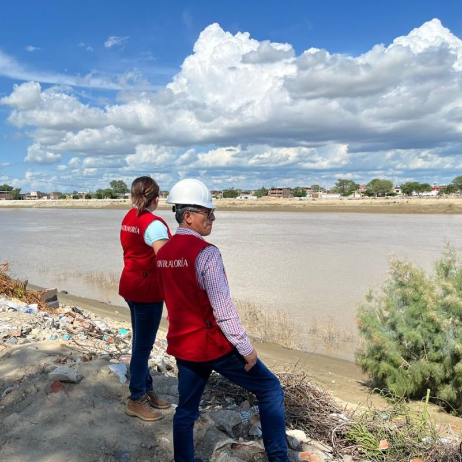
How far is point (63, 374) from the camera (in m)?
3.863
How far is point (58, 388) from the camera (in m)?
3.752
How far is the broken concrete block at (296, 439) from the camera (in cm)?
333.3
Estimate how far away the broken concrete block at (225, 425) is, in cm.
349.2
